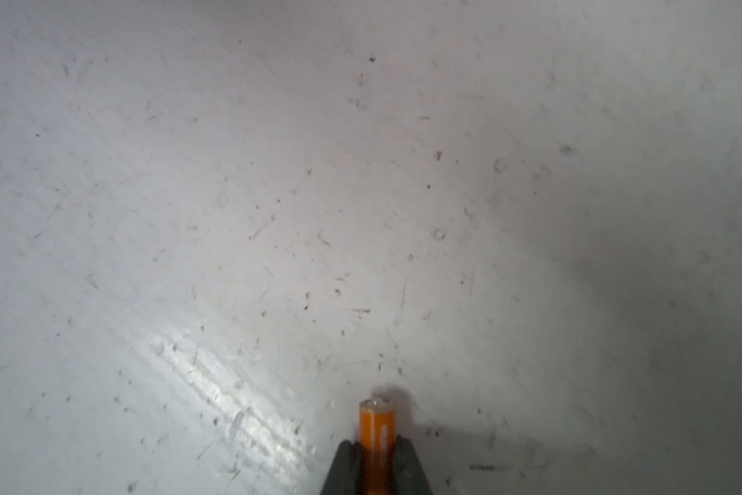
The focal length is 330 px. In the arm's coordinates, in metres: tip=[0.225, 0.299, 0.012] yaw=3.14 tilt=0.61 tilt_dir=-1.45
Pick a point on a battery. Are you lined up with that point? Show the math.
Battery: at (376, 421)
Going straight down, the gripper lands at: (372, 456)
Gap right in the image ≈ 0.002 m
Gap up in the image ≈ 0.011 m
Image right, in the arm's axes = (cos(yaw), sin(yaw)) = (cos(3.14), sin(3.14)) = (-1.000, 0.002)
Image up, in the arm's axes = (-sin(yaw), cos(yaw)) = (-0.002, -1.000)
Move = gap right × image right + gap up × image up = 0.002 × (-1.000, 0.002) + 0.011 × (-0.002, -1.000) = (-0.002, -0.011) m
Goal = tip + move = (0.225, 0.299) + (-0.002, -0.011) = (0.223, 0.288) m
Distance to move = √((-0.002)² + (-0.011)²) = 0.011 m
Lined up (within 0.02 m)? 0.011 < 0.02, so yes
